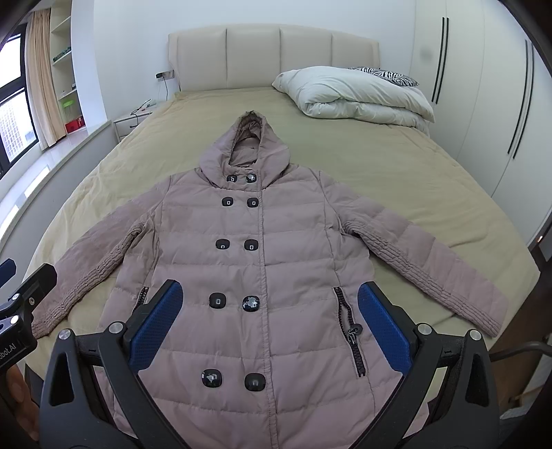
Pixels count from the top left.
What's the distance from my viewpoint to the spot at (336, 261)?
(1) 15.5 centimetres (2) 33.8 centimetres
2
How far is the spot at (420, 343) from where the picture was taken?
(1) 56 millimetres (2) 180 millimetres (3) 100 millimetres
1
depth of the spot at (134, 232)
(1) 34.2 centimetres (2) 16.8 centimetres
1
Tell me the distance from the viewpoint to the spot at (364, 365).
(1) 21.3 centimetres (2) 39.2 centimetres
1
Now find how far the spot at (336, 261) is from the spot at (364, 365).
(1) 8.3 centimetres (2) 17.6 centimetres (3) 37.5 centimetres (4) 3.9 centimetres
2
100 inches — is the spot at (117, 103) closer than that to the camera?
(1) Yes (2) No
1
